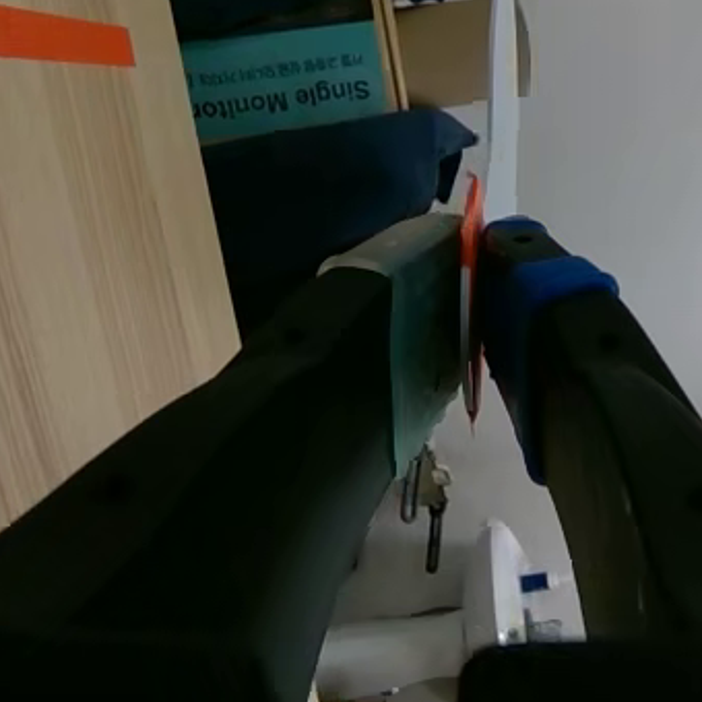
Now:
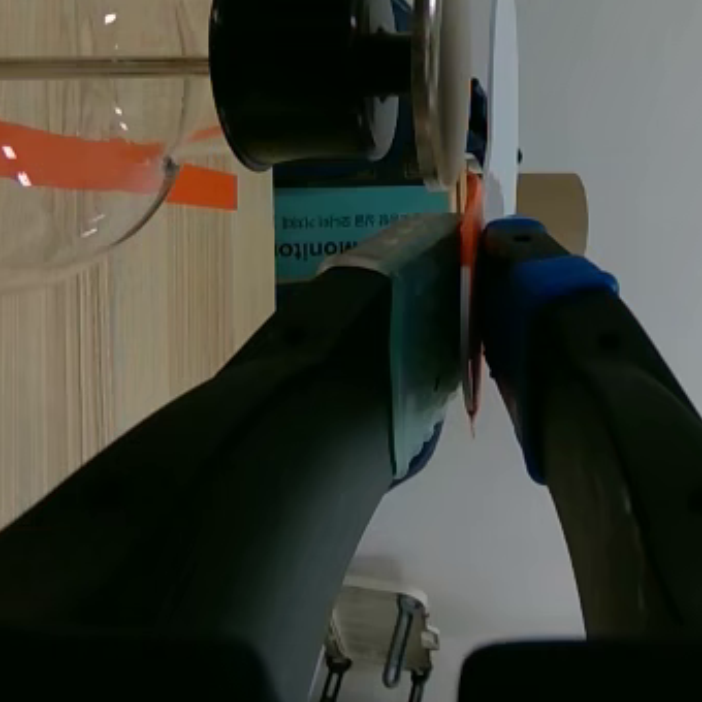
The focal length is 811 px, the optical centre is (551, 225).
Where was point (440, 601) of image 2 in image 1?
[445, 449]
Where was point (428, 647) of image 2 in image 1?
[440, 483]
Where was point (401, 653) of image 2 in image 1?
[415, 492]
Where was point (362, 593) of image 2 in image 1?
hidden
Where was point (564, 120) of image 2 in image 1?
out of view
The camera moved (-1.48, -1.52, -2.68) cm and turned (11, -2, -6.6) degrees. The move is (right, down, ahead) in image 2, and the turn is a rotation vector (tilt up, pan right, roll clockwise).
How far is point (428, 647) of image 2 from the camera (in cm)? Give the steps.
Match in image 1: (440, 483)
Lens distortion: small
Without the rotation = (440, 483) rotated by (-11, 2, 6.6) degrees = (420, 651)
Shift in x = 420 − 428 = -8 px, too small to triangulate
Estimated depth ≈ 206.5 cm
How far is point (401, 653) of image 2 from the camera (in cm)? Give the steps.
Match in image 1: (415, 492)
Lens distortion: small
Without the rotation = (415, 492) rotated by (-11, 2, 6.6) degrees = (392, 658)
Shift in x = 392 − 401 = -9 px, too small to triangulate
Estimated depth ≈ 187.5 cm
